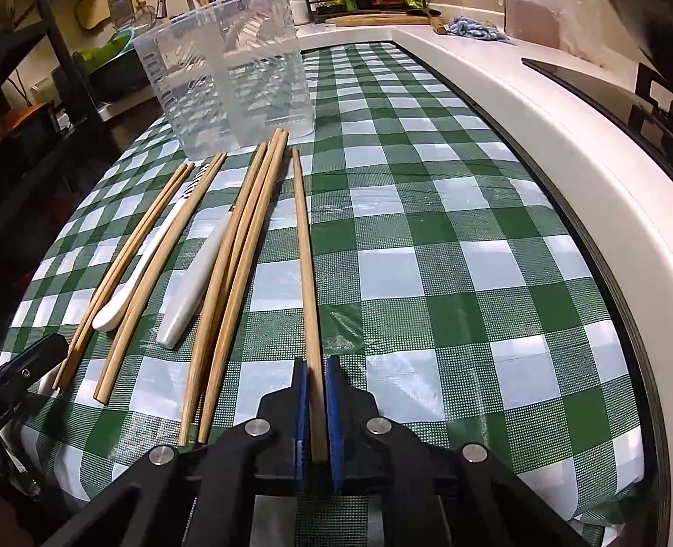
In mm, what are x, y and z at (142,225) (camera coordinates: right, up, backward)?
(-160, 42, -219)

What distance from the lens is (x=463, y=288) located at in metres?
0.146

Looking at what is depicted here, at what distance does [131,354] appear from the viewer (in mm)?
142

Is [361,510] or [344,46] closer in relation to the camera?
[361,510]

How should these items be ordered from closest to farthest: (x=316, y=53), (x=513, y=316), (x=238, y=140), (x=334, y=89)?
(x=513, y=316)
(x=238, y=140)
(x=334, y=89)
(x=316, y=53)

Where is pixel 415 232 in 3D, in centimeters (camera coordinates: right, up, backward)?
(4.5, 2.4, -17.3)

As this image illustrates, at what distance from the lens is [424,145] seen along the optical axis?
0.771ft

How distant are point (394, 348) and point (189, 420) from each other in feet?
0.319

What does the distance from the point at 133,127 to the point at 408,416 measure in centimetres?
95.7

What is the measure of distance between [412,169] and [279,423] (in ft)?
0.633

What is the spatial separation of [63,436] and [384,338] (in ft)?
0.633

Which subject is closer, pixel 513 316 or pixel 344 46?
pixel 513 316

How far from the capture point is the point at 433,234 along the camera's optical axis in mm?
170

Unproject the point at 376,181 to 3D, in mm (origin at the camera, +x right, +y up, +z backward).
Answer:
(29, 64, -209)

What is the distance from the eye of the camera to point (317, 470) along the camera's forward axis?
0.100 meters

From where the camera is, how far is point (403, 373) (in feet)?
0.405

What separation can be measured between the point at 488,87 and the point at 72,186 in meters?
1.048

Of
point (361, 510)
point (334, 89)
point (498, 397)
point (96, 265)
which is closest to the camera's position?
point (361, 510)

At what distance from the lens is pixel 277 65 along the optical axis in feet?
0.746

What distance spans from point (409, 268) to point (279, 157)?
13.8 centimetres

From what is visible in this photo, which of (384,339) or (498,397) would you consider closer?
(498,397)

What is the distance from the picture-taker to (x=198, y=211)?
22.0 centimetres

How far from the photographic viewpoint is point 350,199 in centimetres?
19.9
